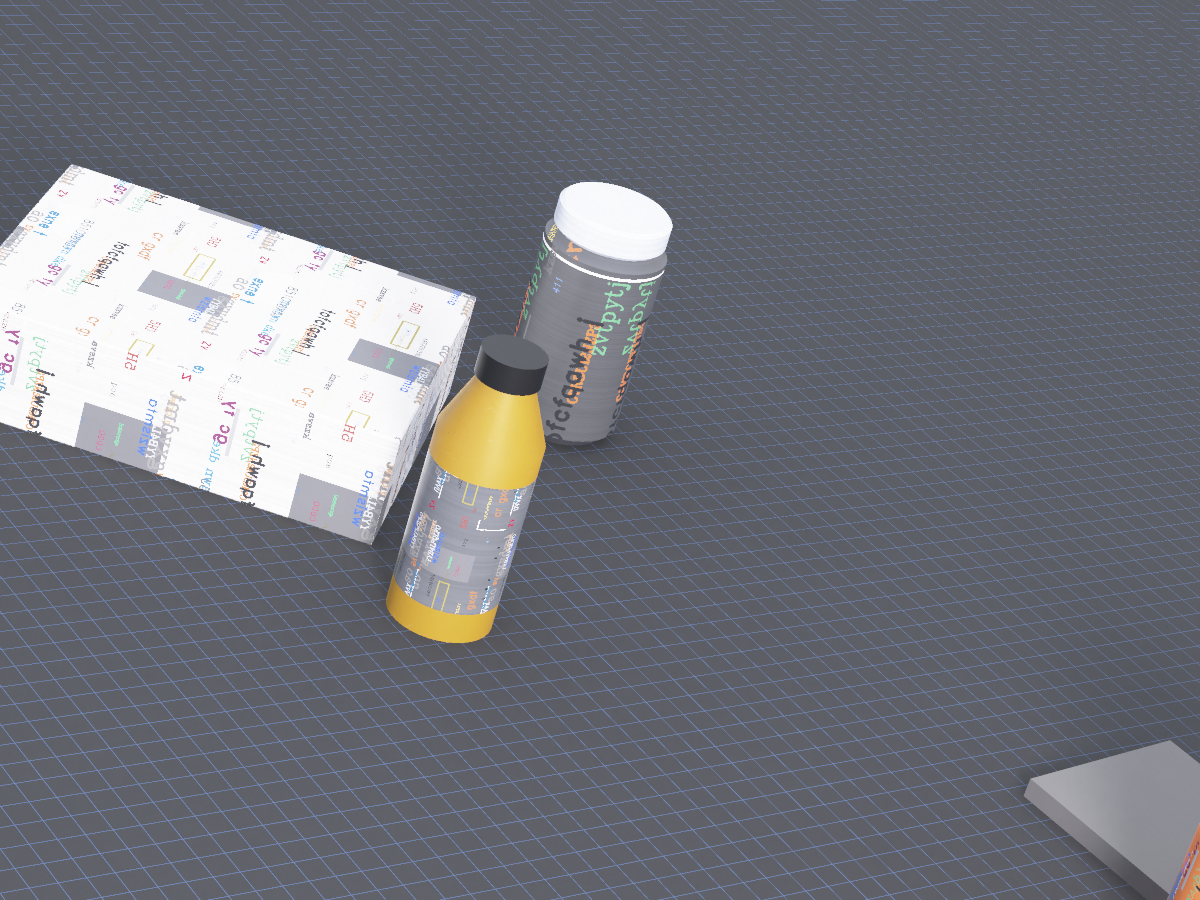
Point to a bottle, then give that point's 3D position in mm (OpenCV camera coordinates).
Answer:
(472, 497), at (-55, 20, 1513)

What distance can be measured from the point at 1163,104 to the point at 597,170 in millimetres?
535

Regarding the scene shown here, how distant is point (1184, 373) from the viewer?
2.020m

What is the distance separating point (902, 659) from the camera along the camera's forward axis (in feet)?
5.393

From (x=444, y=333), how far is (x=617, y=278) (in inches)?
3.44

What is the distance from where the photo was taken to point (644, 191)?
6.685 ft

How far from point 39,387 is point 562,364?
0.864 feet

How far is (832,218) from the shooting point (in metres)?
2.078

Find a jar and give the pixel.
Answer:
(592, 304)

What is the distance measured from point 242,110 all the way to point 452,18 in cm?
24.7

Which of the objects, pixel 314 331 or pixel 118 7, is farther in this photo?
pixel 118 7

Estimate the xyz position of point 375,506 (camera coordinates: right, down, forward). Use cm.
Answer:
(-10.2, 2.6, 159.3)

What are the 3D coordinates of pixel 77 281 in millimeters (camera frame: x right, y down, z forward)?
(-242, -78, 1626)

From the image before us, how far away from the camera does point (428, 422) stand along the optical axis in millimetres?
1689

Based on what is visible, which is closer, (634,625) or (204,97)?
(634,625)

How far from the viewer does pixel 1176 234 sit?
2204 mm

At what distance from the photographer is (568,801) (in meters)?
1.464

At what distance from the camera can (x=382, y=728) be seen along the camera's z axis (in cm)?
147.4

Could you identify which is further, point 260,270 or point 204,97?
point 204,97
